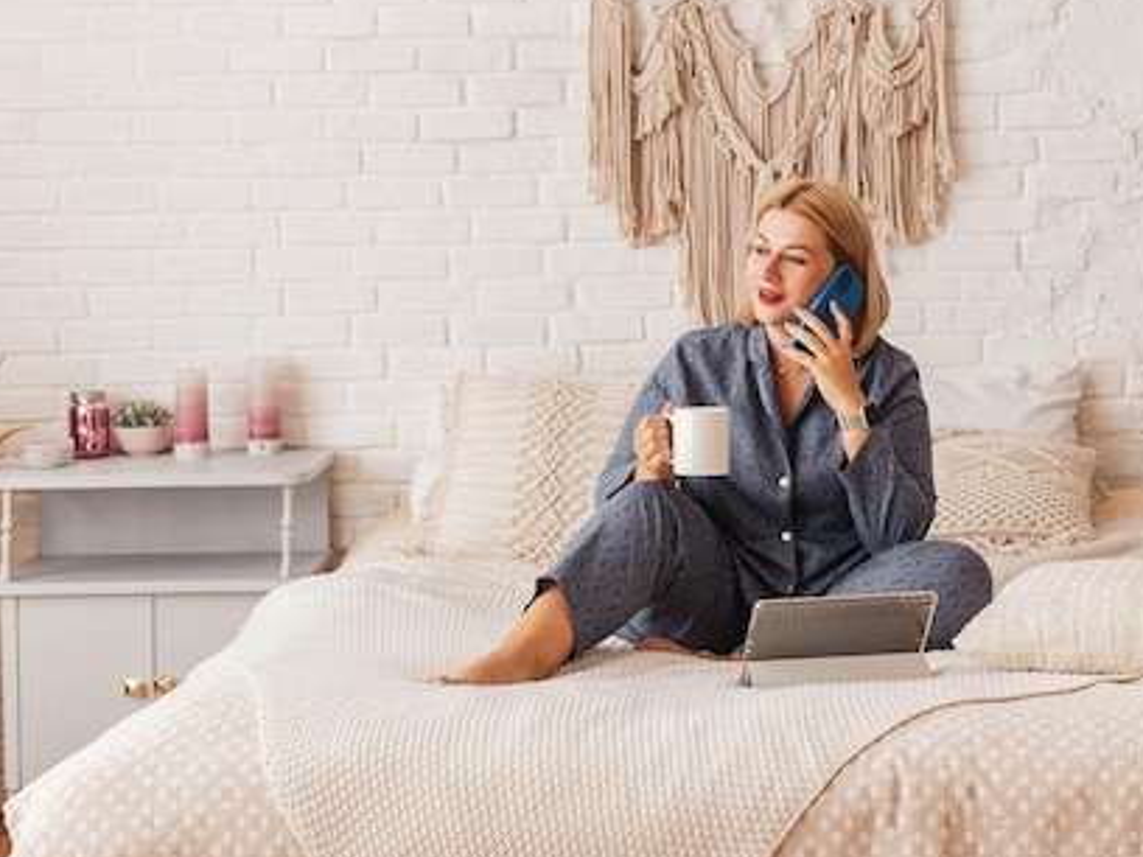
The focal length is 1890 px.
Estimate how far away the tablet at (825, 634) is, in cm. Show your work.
Edge pixels: (742, 646), (928, 636)
True size ≈ 23.7 cm
Size in the image = sqrt((928 - 742)^2 + (646 - 636)^2) = 186 px
Distance from the camera = focal length * true size / size in the image = 1890 * 23.7 / 186 = 240.8 cm
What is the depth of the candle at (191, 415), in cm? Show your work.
Edge pixels: (191, 369), (191, 461)
True size ≈ 18.3 cm
Size in the image = 461 - 369 = 92 px
Distance from the camera = focal length * true size / size in the image = 1890 * 18.3 / 92 = 375.9 cm
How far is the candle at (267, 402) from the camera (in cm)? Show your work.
Edge pixels: (264, 360), (264, 455)
True size ≈ 19.1 cm
Size in the image = 455 - 360 = 95 px
Distance from the camera = focal length * true size / size in the image = 1890 * 19.1 / 95 = 380.0 cm
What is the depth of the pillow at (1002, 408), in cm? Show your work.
Edge pixels: (924, 395), (1081, 403)
True size ≈ 31.2 cm
Size in the image = sqrt((1081 - 924)^2 + (403 - 395)^2) = 157 px
Distance from the camera = focal length * true size / size in the image = 1890 * 31.2 / 157 = 375.6 cm
